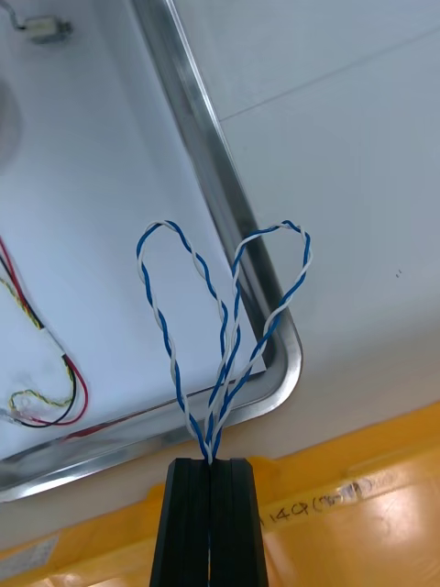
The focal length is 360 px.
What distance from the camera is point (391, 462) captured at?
0.644 feet

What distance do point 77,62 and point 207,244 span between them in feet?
0.482

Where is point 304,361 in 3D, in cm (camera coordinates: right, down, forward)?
(6.6, 4.9, 25.8)

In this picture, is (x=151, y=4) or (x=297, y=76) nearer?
(x=151, y=4)

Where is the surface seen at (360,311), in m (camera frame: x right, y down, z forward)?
(0.104, 0.013, 0.252)

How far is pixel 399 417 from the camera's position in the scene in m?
0.256

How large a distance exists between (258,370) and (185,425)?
2.40 inches

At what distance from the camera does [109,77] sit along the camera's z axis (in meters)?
0.237

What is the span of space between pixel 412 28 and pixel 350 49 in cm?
4.0

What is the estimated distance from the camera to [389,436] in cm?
23.0

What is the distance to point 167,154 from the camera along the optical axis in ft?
0.793

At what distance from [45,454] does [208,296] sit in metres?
0.166

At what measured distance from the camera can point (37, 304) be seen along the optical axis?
25.8 centimetres

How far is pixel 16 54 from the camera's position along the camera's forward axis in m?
0.237

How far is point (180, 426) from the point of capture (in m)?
0.237

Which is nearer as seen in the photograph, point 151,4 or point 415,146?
point 151,4
